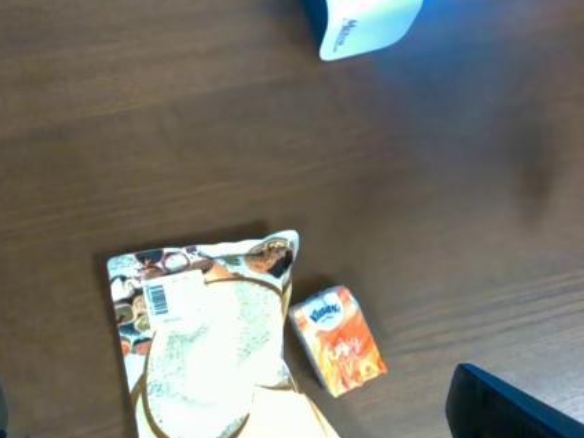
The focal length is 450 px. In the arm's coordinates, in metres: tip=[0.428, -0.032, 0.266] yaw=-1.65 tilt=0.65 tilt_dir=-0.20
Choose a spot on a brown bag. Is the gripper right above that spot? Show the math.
Brown bag: pixel (208, 364)
Where the gripper would land: (197, 340)
Offset right in the image ≈ 0.008 m
Offset up in the image ≈ -0.017 m
Image right, in the arm's axes = (cos(yaw), sin(yaw)) = (cos(-1.65), sin(-1.65)) = (-0.079, -0.997)
Image up, in the arm's axes = (-sin(yaw), cos(yaw)) = (0.997, -0.079)
Move = offset right × image right + offset up × image up = 0.008 × (-0.079, -0.997) + (-0.017) × (0.997, -0.079) = (-0.018, -0.007) m
New position = tip + move = (0.428, -0.032) + (-0.018, -0.007) = (0.410, -0.039) m
Length of the move = √((-0.018)² + (-0.007)²) = 0.019 m
Lined up (within 0.02 m)? 0.019 < 0.02, so yes
